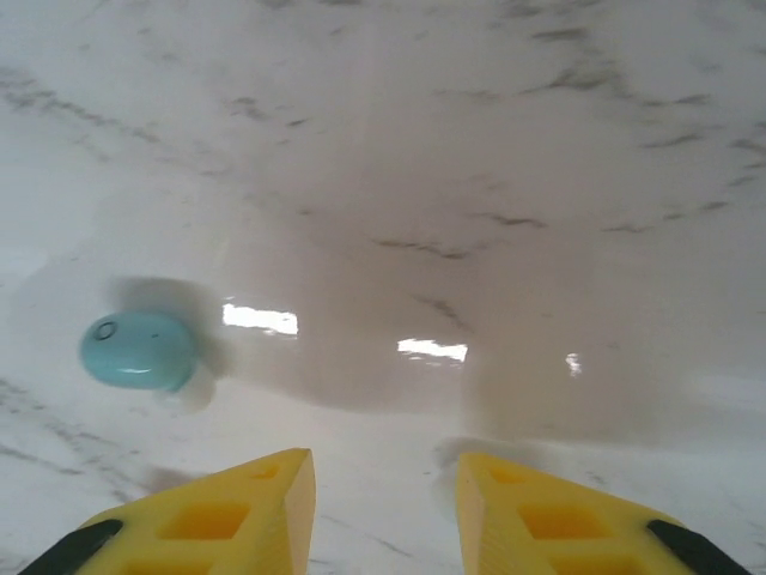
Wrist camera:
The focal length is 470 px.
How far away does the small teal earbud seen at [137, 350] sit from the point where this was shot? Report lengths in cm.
8.9
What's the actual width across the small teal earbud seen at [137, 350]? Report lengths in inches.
0.6
